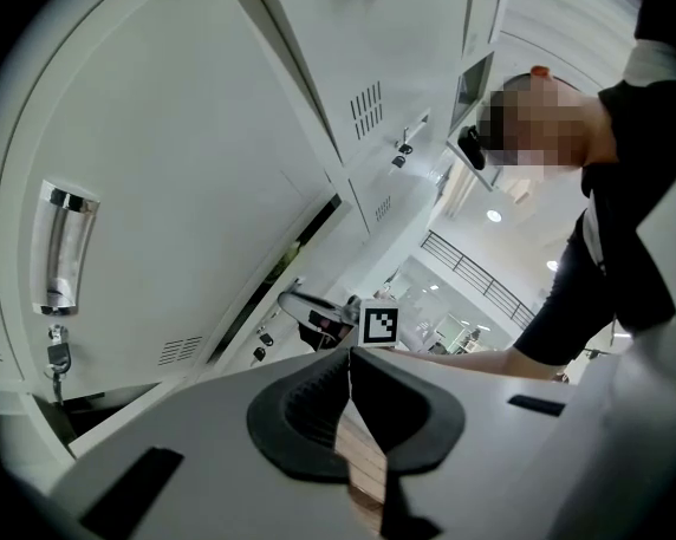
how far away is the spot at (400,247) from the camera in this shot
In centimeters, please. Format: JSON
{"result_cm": 71.3}
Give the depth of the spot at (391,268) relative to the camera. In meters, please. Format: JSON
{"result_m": 0.943}
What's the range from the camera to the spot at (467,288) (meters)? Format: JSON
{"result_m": 5.777}
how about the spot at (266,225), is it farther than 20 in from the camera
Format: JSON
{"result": false}
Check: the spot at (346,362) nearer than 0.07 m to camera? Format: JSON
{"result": false}
